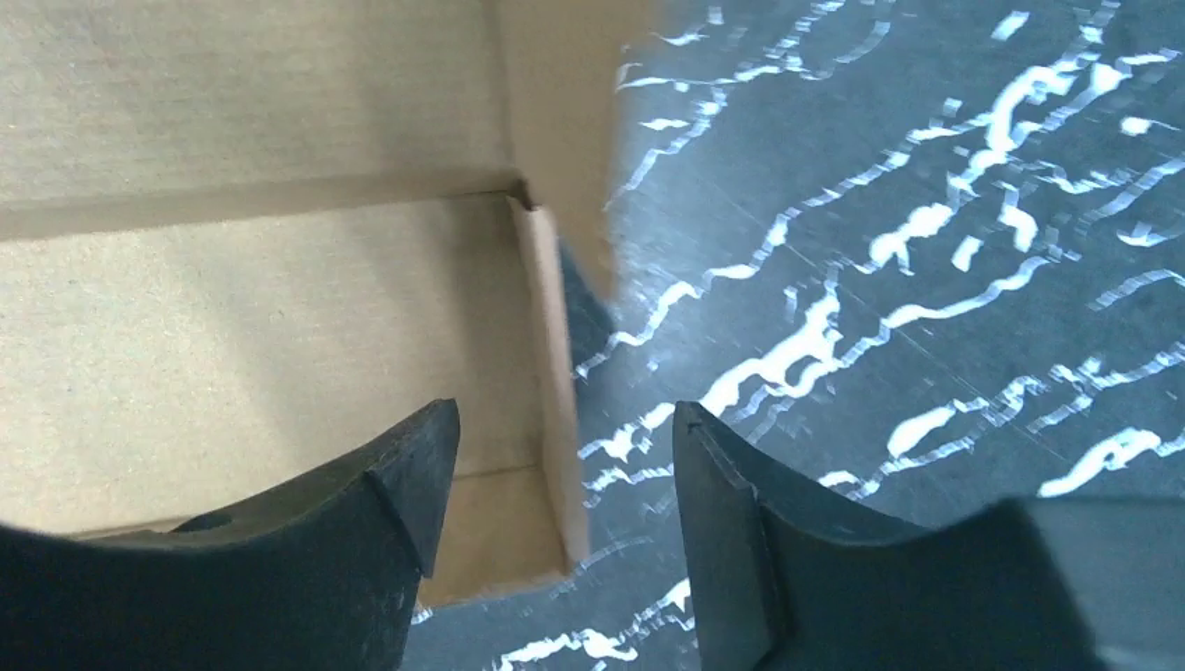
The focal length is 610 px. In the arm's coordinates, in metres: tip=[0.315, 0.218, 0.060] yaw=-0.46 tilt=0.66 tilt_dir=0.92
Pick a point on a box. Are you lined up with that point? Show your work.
Box: at (281, 264)
Going straight down, the gripper lands at: (552, 384)
Offset right in the image ≈ -0.075 m
Offset up in the image ≈ 0.033 m
Image right, in the arm's axes = (cos(yaw), sin(yaw)) = (cos(-0.46), sin(-0.46)) = (0.896, -0.444)
Image up, in the arm's axes = (-sin(yaw), cos(yaw)) = (0.444, 0.896)
Move = offset right × image right + offset up × image up = -0.075 × (0.896, -0.444) + 0.033 × (0.444, 0.896) = (-0.053, 0.063) m
Goal = tip + move = (0.315, 0.218) + (-0.053, 0.063) = (0.262, 0.281) m
Length of the move = √((-0.053)² + 0.063²) = 0.082 m
Lined up (within 0.02 m)? 0.082 ≥ 0.02, so no
